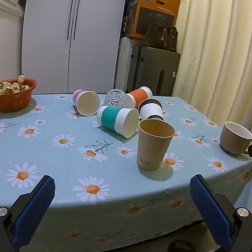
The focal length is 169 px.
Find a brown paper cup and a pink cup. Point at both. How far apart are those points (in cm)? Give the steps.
Brown paper cup: at (153, 148), depth: about 29.7 cm
Pink cup: at (86, 102), depth: about 48.4 cm
Difference across the image: about 19.7 cm
Depth difference = 48.4 - 29.7 = 18.7 cm
Distance = sqrt(difference across the image^2 + depth difference^2) = sqrt(19.7^2 + 18.7^2) = 27.2 cm
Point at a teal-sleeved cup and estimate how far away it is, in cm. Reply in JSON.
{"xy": [118, 121], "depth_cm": 39.7}
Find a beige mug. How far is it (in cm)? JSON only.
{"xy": [235, 136], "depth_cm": 38.5}
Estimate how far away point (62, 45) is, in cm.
144.9
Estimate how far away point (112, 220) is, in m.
0.285
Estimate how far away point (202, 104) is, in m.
1.238
